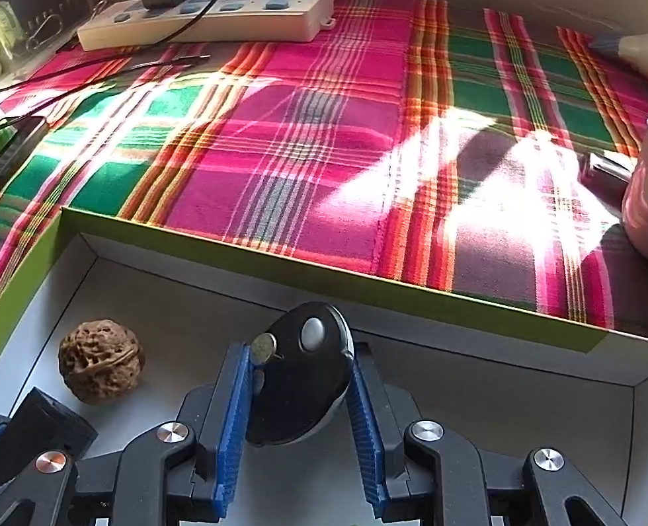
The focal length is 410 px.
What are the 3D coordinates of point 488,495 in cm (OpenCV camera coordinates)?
(3.4, 4.6, 6.7)

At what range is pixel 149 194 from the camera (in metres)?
0.190

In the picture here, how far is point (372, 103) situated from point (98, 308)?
0.596 feet

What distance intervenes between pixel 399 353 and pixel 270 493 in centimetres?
6.3

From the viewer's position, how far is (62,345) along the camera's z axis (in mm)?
114

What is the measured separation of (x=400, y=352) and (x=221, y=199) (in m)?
0.107

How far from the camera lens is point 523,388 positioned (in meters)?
0.125

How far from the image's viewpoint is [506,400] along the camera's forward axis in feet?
0.406

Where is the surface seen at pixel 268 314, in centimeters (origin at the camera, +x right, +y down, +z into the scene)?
(-2.0, 1.9, 14.6)

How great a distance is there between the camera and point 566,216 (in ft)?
0.557

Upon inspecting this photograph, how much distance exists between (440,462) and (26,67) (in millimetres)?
526

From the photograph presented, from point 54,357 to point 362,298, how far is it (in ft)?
0.419

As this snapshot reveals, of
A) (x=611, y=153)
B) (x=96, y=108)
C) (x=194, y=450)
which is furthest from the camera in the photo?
(x=96, y=108)

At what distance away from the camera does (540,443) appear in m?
0.114

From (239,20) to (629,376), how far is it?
33.1 centimetres

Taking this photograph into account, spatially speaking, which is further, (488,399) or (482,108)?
(482,108)

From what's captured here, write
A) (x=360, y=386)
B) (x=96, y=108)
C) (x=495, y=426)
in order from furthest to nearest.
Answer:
(x=96, y=108) → (x=495, y=426) → (x=360, y=386)

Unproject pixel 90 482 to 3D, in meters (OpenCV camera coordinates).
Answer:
(-0.046, 0.045, 0.063)

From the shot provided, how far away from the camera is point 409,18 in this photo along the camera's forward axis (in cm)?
30.2

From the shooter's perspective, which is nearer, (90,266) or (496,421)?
(496,421)

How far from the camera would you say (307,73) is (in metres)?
0.248

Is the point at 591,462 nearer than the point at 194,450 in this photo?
No

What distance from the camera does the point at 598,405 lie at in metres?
0.118
